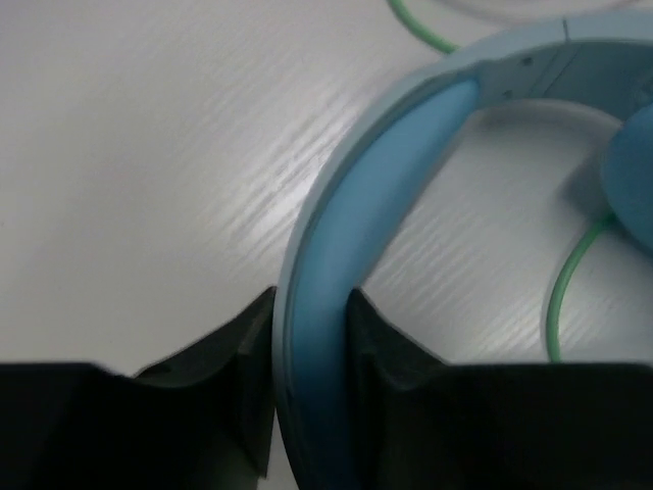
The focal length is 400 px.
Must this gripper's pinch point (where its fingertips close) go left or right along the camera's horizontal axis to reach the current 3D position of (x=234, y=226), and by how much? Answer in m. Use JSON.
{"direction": "left", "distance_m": 0.030}

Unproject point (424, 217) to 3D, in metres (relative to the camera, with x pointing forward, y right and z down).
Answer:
(0.148, 0.035, -0.012)

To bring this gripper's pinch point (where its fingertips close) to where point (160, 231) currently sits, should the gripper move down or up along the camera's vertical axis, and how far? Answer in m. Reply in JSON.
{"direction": "up", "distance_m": 0.023}

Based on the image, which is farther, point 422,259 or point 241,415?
point 422,259

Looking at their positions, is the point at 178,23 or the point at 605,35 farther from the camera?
the point at 178,23

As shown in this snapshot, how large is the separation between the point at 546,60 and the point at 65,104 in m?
0.166

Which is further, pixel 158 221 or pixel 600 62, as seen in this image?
pixel 158 221

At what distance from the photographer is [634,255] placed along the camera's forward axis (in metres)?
0.147

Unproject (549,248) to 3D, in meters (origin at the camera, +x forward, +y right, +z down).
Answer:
(0.148, 0.082, -0.001)

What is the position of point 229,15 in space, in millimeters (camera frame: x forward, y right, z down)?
(151, -38, -90)

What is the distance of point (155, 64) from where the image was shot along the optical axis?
151 millimetres

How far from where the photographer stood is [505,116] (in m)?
0.149

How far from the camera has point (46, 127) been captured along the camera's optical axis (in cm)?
15.0

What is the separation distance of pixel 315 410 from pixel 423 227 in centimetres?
7.6

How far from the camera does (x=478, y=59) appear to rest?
10.9 centimetres

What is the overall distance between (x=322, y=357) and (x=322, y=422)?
0.67 inches

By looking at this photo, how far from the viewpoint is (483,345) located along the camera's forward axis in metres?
0.147

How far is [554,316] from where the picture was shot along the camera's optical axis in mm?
147

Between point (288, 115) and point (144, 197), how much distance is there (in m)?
0.062

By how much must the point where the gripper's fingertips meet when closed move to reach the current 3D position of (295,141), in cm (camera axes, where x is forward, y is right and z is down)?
(0.0, -0.7, -5.7)

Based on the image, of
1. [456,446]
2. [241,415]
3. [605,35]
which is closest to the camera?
[456,446]

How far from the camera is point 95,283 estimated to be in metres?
0.148

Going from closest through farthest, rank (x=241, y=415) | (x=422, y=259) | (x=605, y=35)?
(x=241, y=415), (x=605, y=35), (x=422, y=259)

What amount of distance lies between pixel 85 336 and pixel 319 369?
9.6 cm

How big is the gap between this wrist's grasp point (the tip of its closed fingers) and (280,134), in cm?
6.1

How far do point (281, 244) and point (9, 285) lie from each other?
103 mm

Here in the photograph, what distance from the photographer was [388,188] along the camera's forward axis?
0.116 meters
